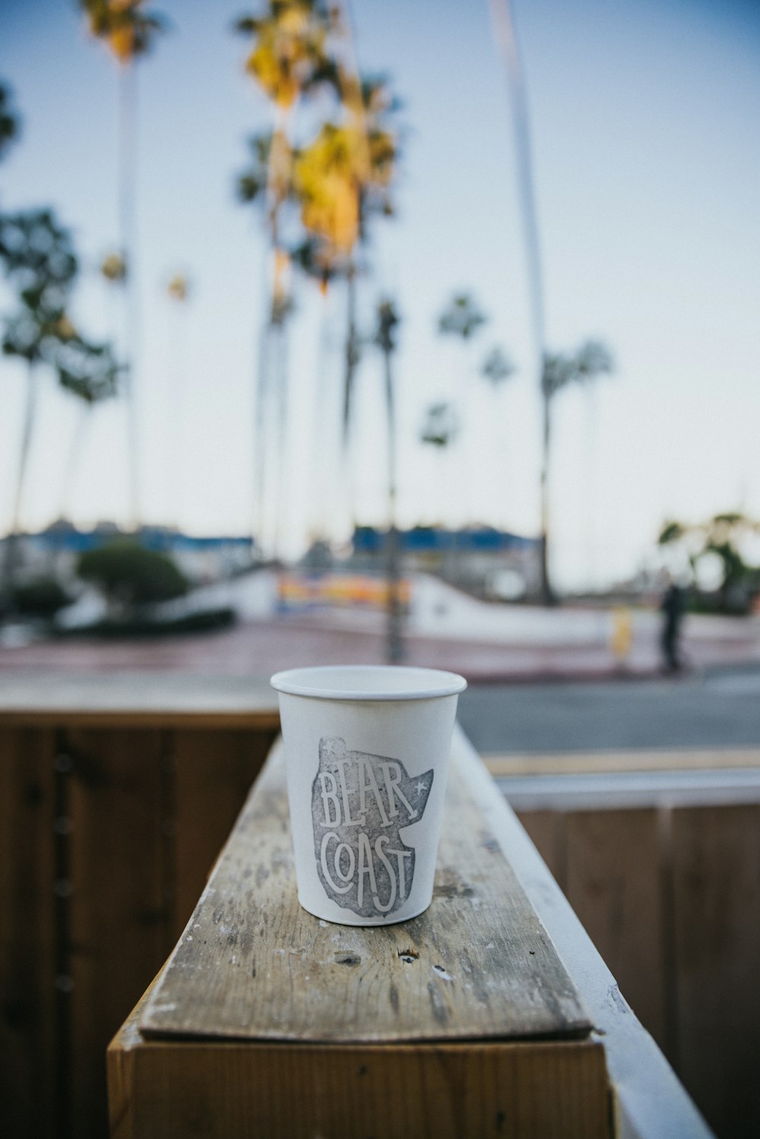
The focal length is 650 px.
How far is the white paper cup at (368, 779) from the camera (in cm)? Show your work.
Edges: (368, 666), (368, 925)
True span ≈ 23.5 cm
Apparent span = 925 - 666 = 259 px
Depth = focal length · true span / apparent span = 650 · 23.5 / 259 = 59.0 cm
